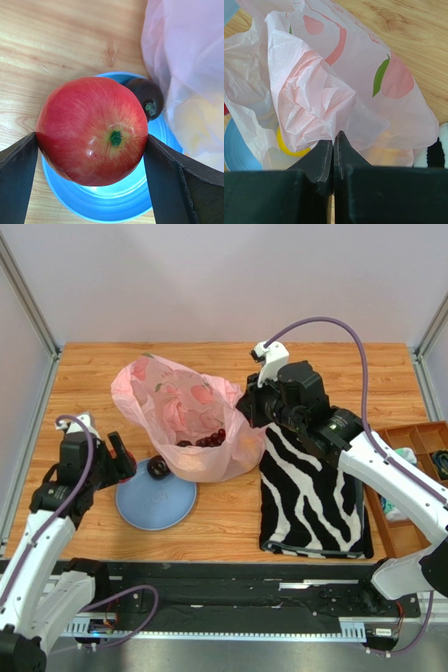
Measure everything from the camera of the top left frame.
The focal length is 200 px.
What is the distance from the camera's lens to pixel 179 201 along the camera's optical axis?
0.296ft

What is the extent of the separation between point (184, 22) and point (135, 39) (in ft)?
0.309

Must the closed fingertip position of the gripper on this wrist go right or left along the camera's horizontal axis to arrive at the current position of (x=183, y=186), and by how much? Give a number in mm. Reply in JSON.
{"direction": "right", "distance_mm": 45}

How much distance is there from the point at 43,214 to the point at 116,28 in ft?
0.903

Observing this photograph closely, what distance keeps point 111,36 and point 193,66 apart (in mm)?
126

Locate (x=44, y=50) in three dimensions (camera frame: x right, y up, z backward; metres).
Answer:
(-0.087, 0.079, -0.254)

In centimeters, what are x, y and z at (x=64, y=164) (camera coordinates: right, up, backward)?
(-2.9, -3.1, -11.8)

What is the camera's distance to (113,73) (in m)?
0.258

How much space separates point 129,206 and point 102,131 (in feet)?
0.701

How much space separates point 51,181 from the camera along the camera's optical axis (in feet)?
0.782

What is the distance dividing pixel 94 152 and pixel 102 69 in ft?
0.616

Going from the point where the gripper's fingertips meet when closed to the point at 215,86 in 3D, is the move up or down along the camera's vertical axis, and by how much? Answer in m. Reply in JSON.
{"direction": "up", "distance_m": 0.044}

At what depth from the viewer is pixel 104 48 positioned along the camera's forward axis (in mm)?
283

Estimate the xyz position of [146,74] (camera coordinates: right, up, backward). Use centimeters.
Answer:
(5.0, 5.6, -30.8)

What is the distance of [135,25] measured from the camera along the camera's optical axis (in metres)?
0.299

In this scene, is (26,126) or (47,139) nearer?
(47,139)

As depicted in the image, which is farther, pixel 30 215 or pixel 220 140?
pixel 30 215

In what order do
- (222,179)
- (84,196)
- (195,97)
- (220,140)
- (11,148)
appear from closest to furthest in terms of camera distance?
(222,179) < (11,148) < (220,140) < (195,97) < (84,196)

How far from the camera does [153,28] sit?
260mm

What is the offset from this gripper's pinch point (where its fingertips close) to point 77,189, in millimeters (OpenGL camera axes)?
(-31, -85, -120)

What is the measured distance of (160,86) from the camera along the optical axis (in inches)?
10.89

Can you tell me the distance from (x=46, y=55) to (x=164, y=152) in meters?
0.206

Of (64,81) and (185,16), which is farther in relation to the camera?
(64,81)

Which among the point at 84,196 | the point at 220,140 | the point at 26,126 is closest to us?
the point at 220,140

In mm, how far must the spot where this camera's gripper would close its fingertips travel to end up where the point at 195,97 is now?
127

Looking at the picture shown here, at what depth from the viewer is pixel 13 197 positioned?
95 millimetres

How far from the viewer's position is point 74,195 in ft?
0.864
